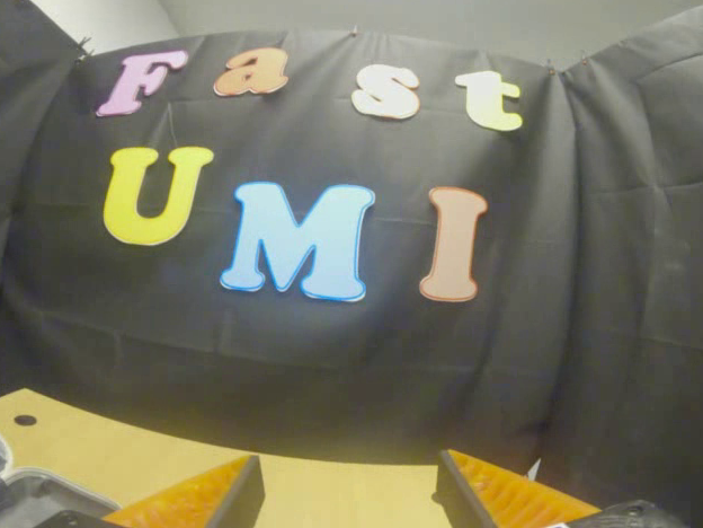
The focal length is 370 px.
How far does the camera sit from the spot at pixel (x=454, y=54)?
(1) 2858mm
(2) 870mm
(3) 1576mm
(2) 870mm

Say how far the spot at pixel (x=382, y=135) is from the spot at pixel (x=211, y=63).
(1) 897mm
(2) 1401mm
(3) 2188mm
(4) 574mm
(4) 574mm

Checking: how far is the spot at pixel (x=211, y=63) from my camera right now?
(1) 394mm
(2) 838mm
(2) 838mm

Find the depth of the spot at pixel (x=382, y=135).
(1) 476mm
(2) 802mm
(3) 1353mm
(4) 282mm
(2) 802mm

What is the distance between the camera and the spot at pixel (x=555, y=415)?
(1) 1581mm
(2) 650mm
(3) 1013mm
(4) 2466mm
(2) 650mm

